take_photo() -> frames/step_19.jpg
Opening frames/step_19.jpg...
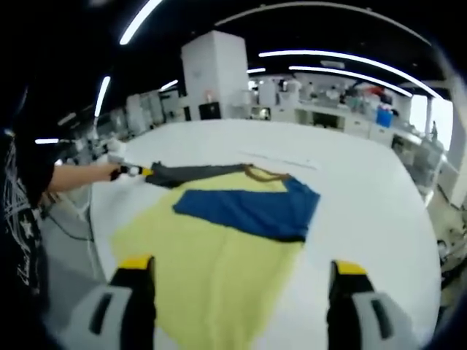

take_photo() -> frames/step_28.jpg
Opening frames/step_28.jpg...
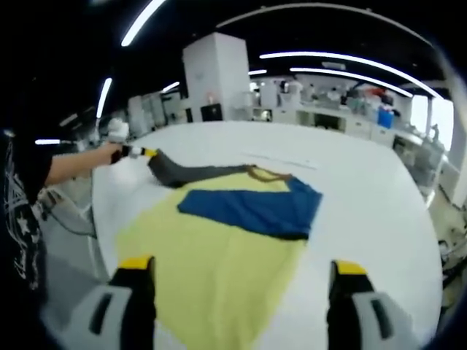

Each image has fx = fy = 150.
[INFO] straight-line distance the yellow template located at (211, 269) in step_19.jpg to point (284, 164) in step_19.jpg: 375 millimeters
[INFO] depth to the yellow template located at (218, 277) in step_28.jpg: 198 millimeters
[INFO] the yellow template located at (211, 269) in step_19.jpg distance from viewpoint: 211 millimeters
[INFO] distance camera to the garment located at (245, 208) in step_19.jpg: 314 millimeters
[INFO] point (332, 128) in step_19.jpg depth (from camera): 2627 millimeters
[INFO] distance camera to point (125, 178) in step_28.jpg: 550 millimeters
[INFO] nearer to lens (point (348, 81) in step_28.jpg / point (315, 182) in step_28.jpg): point (315, 182) in step_28.jpg
